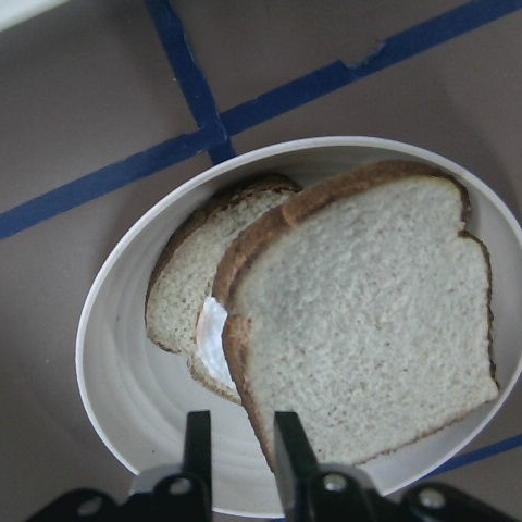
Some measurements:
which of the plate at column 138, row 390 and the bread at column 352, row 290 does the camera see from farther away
the plate
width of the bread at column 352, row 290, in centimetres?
10.5 cm
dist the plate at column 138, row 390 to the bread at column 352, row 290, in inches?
4.5 in
